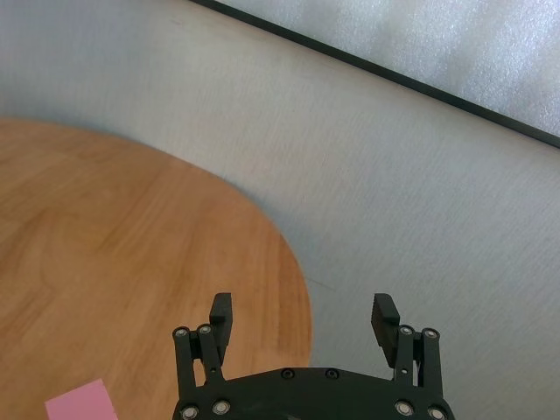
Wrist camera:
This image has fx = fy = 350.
[INFO] the spot at pixel (215, 258)–the pink block located at (81, 407) distance: 21 cm
[INFO] range to the spot at pixel (190, 241): 41 cm
[INFO] range to the pink block located at (81, 407): 20 cm
[INFO] estimated depth of the spot at pixel (215, 258): 40 cm
[INFO] range to the spot at pixel (244, 223): 49 cm
